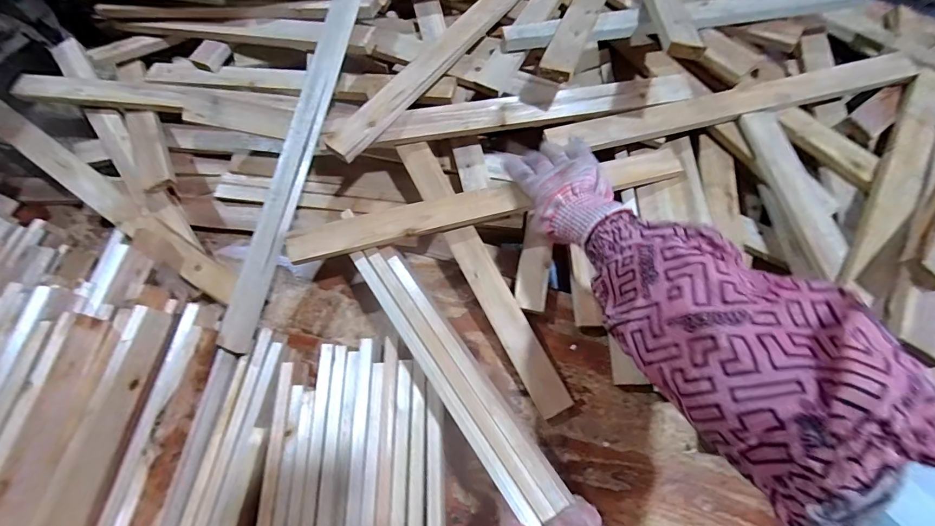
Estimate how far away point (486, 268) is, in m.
0.493
